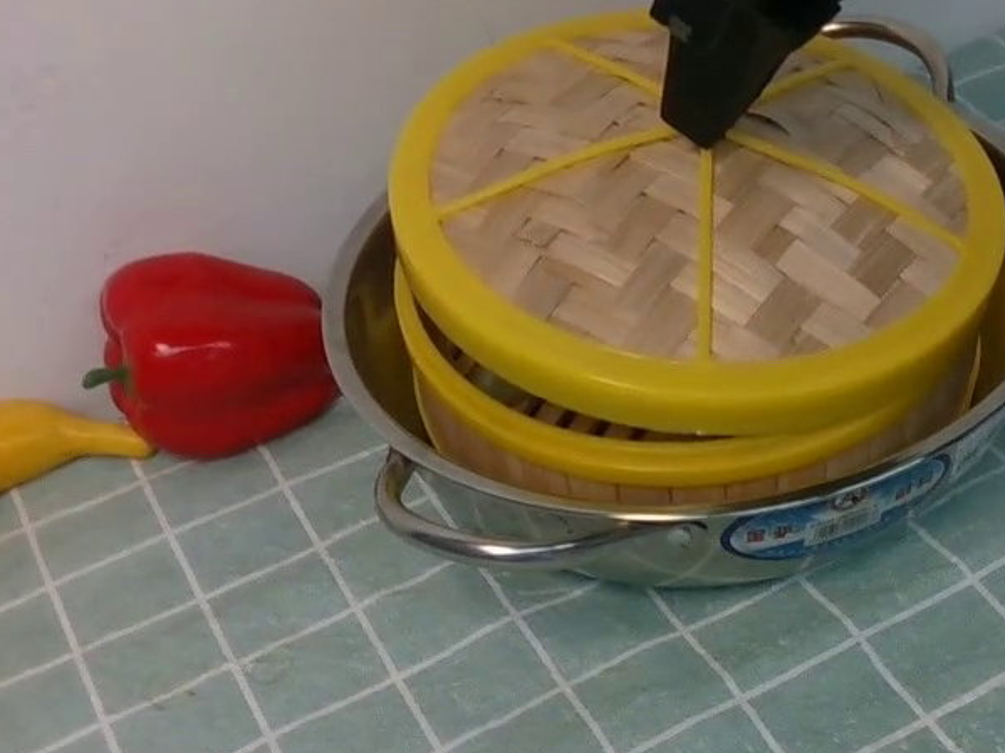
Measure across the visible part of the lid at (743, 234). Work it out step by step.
True size ≈ 20.7 cm
Opposite edges: (389, 187), (998, 269)
Size in pixels = √((998 − 389)² + (269 − 187)²) = 614 px
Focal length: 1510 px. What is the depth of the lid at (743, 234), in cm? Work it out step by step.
Distance from the camera = focal length × true size ÷ size in pixels = 1510 × 20.7 ÷ 614 = 50.9 cm
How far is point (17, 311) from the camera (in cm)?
59.1
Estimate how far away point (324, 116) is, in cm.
61.2
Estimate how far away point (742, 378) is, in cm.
47.0
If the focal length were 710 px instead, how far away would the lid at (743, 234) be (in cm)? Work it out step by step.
Distance from the camera = focal length × true size ÷ size in pixels = 710 × 20.7 ÷ 614 = 23.9 cm
